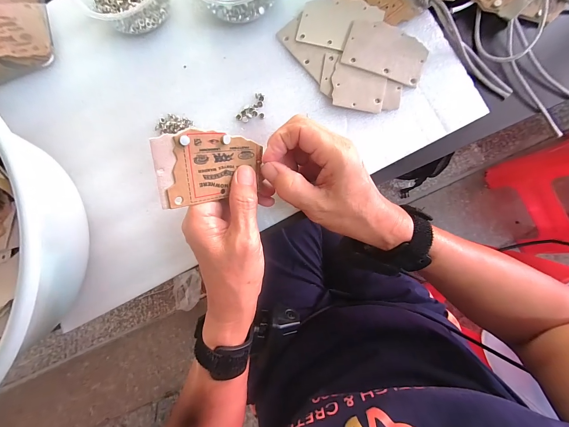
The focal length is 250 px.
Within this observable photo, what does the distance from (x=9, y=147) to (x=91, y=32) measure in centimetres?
19.8

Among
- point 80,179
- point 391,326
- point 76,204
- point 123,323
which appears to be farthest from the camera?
point 123,323

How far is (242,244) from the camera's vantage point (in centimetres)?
18.9

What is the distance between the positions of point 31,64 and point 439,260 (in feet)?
1.62

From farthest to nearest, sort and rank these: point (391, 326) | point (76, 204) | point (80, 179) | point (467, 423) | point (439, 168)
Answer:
point (439, 168), point (391, 326), point (80, 179), point (76, 204), point (467, 423)

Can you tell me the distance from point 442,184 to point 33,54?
1161mm

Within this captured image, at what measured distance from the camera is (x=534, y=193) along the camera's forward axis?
79.7cm

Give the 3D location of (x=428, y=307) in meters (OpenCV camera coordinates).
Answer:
(0.228, 0.150, 0.395)

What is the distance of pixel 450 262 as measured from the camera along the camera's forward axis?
228 millimetres

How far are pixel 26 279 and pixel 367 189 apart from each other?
0.26 meters

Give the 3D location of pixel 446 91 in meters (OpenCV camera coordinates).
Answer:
(0.169, -0.127, 0.259)

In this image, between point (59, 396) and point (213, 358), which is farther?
point (59, 396)

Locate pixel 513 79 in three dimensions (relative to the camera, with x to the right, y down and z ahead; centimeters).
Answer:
(24.0, -14.1, 26.1)

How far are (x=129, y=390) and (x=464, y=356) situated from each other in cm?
129.6

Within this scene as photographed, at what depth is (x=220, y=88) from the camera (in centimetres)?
28.3

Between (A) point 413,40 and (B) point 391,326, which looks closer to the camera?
(A) point 413,40

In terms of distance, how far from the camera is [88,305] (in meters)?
0.28

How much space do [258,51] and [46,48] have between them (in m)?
0.25

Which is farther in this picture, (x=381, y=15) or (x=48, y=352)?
(x=48, y=352)

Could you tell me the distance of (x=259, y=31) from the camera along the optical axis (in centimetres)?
28.1

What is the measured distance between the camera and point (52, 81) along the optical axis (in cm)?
29.8

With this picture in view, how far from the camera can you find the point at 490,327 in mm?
265

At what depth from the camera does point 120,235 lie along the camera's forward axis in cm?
27.6
